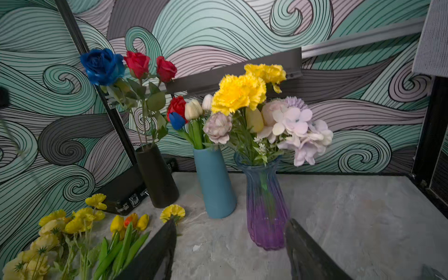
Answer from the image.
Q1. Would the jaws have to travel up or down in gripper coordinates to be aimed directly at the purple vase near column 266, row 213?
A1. Down

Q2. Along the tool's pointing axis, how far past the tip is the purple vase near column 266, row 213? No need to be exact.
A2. 17 centimeters

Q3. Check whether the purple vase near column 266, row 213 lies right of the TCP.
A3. Yes

